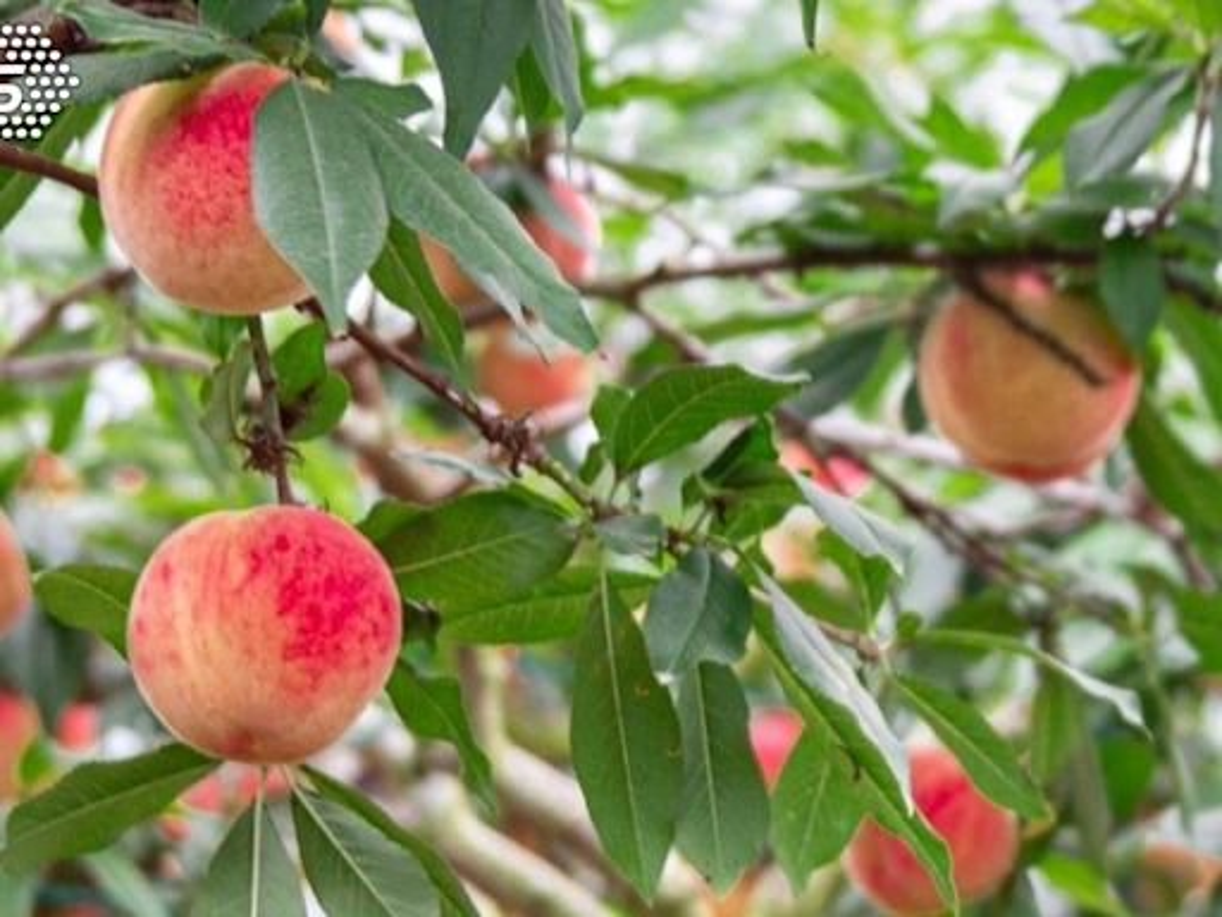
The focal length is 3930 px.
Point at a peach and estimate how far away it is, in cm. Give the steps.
Pixel: (263, 631)
Opposite edges: (137, 679), (392, 583)
Size in the image = √((392 − 137)² + (679 − 583)²) = 272 px
Actual size ≈ 7.3 cm
Depth = focal length × actual size ÷ size in the image = 3930 × 7.3 ÷ 272 = 105.5 cm
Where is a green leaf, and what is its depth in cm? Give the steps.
Pixel: (626, 743)
Opposite edges: (602, 579), (647, 896)
Size in the image = √((647 − 602)² + (896 − 579)²) = 320 px
Actual size ≈ 9.1 cm
Depth = focal length × actual size ÷ size in the image = 3930 × 9.1 ÷ 320 = 111.8 cm
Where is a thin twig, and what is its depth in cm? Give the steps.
Pixel: (273, 419)
Opposite edges: (256, 316), (285, 505)
Size in the image = √((285 − 256)² + (505 − 316)²) = 191 px
Actual size ≈ 5.4 cm
Depth = focal length × actual size ÷ size in the image = 3930 × 5.4 ÷ 191 = 111.1 cm
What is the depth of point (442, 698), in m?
1.151
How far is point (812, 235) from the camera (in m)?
1.469
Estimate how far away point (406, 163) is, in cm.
102.2
